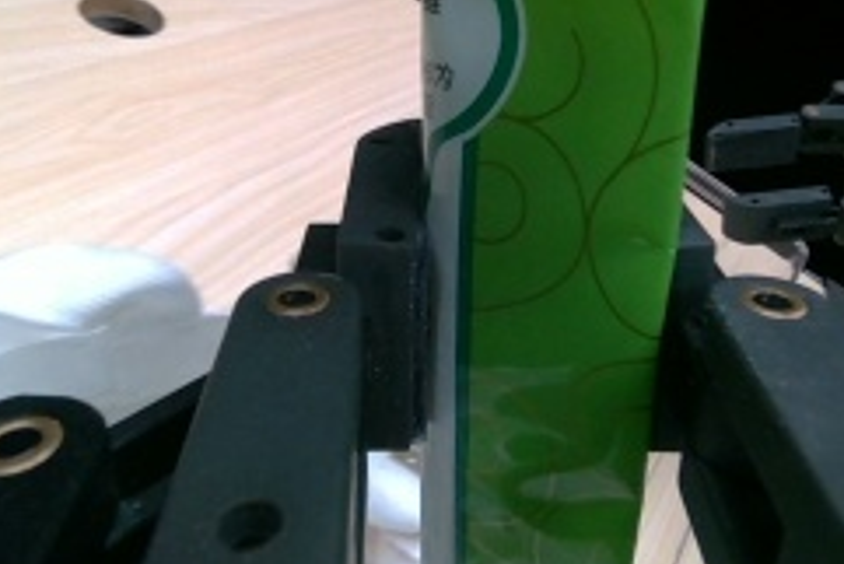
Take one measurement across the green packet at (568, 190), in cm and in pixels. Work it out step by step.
Physical span ≈ 2.5 cm
Edge pixels: (429, 190), (681, 190)
Span in pixels = 681 - 429 = 252 px
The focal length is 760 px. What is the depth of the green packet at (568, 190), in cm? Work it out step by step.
Depth = focal length · physical span / span in pixels = 760 · 2.5 / 252 = 7.5 cm
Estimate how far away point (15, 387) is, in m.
0.180
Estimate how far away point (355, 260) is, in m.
0.080
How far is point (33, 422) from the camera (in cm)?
6.1
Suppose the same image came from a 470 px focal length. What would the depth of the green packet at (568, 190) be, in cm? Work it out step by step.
Depth = focal length · physical span / span in pixels = 470 · 2.5 / 252 = 4.7 cm
